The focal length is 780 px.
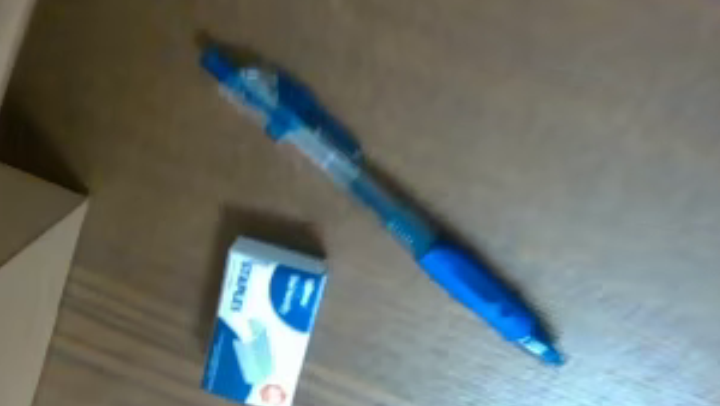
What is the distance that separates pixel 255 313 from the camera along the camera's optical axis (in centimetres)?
24.1

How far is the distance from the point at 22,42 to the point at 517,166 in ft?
0.515

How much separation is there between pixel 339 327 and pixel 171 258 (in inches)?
2.37

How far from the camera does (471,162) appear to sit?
0.780 feet

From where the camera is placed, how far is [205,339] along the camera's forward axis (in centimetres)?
26.4

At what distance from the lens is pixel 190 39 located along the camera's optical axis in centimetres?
23.1

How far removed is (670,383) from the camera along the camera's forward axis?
0.256m

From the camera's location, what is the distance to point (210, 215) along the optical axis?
0.817 feet

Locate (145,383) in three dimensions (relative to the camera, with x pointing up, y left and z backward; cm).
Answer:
(-6.4, 7.6, -27.2)

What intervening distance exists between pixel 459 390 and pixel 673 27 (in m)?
0.129

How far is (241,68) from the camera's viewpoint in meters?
0.231

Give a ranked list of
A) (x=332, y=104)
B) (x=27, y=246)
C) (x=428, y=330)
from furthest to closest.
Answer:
(x=428, y=330) → (x=332, y=104) → (x=27, y=246)

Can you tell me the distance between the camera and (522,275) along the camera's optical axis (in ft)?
0.813

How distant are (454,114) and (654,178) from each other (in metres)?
0.061

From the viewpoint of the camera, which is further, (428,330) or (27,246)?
(428,330)

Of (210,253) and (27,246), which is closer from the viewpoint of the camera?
(27,246)

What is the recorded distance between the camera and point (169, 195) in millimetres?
248

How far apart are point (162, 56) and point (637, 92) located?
0.457 feet

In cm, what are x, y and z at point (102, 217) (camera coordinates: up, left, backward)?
(-0.5, 8.6, -25.2)

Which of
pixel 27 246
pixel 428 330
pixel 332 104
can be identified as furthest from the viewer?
pixel 428 330

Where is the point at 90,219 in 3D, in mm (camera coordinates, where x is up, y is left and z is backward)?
(-6, 90, -253)

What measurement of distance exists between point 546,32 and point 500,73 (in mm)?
17
